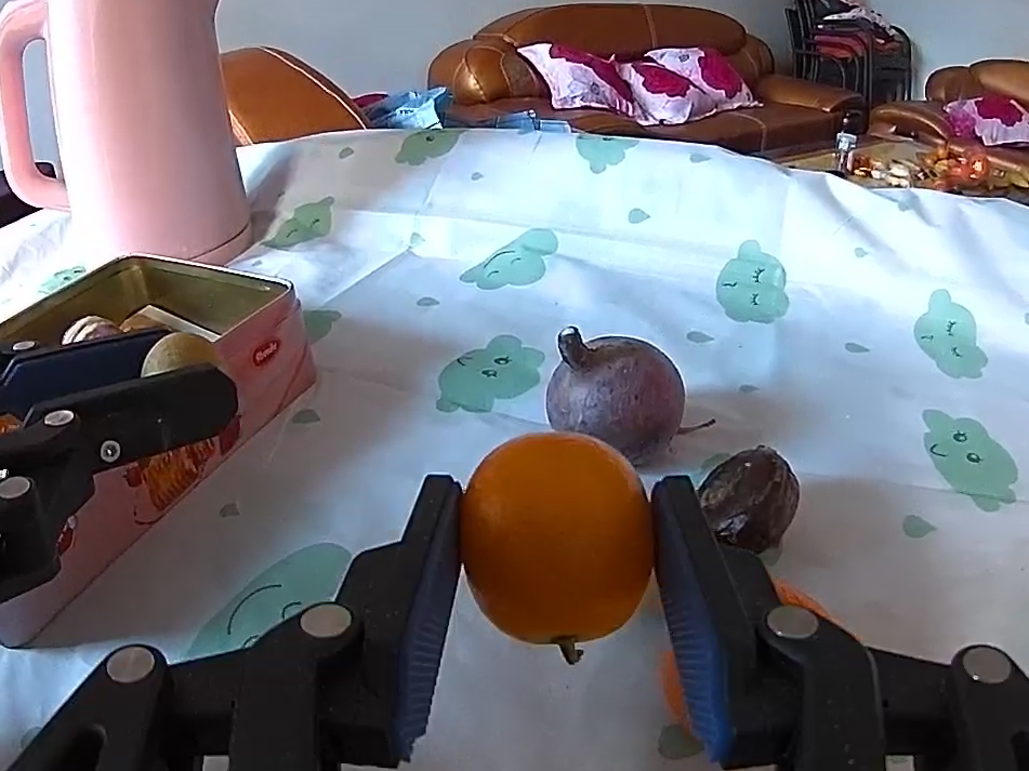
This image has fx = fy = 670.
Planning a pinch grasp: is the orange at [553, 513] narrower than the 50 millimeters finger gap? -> Yes.
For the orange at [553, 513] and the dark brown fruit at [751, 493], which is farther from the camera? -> dark brown fruit
